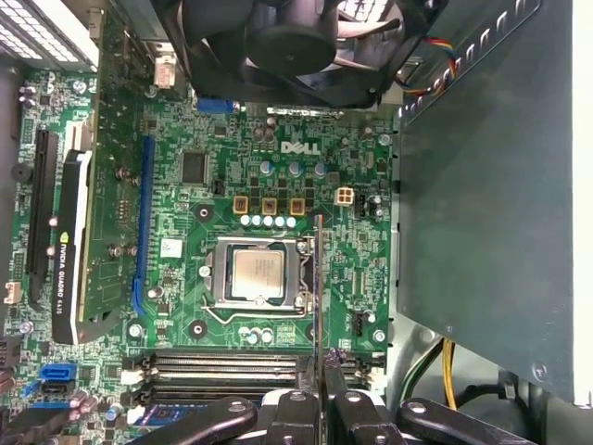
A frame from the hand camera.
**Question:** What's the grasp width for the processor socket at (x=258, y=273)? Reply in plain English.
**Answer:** Side to side, the width of the processor socket at (x=258, y=273) is about 2.3 inches.

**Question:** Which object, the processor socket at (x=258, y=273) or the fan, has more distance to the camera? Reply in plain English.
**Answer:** When the processor socket at (x=258, y=273) and the fan are compared by camera distance, the farther is the processor socket.

